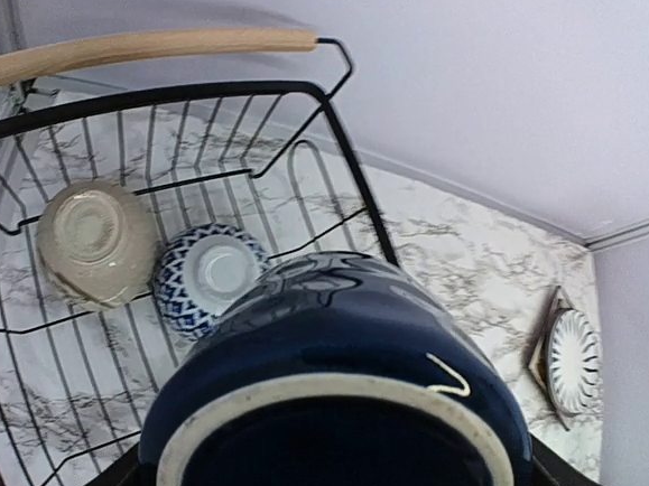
Q: Tell me the distance from the viewpoint to the surface at 194,184.
A: Around 390 mm.
Q: depth from camera for the surface at 476,312
A: Somewhere near 533 mm.
Q: Who's closer to the camera, the surface at 44,343 or the surface at 543,180?
A: That would be the surface at 44,343.
Q: I need the depth offset of the surface at 163,157 relative to the surface at 257,400, please.
A: About 320 mm.
Q: What's the depth of the surface at 26,392 in this frame?
A: Depth: 255 mm.
